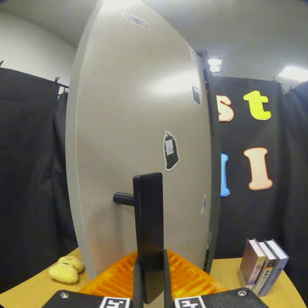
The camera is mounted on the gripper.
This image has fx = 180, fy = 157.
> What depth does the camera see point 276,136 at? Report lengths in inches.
38.7 in
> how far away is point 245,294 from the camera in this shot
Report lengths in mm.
50 mm
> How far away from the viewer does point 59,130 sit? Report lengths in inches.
45.2 in
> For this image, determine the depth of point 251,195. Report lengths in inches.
37.5 in
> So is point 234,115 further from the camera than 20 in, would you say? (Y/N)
Y
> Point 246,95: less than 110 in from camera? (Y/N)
Y
